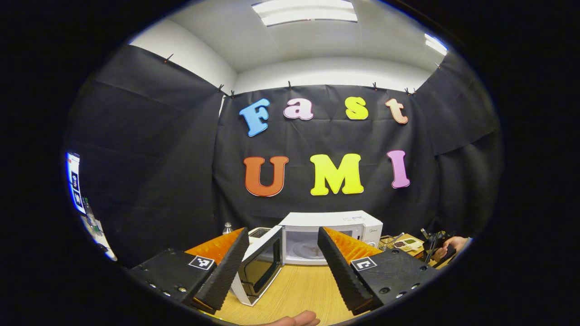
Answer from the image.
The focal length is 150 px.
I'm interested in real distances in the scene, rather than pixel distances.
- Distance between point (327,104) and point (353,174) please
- 61.3 cm
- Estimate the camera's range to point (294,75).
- 144.8 cm
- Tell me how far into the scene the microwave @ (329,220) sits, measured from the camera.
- 53.5 cm
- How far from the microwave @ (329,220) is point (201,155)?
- 87.9 cm
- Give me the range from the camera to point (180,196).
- 66.9 cm
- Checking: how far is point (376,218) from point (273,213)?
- 64.8 cm
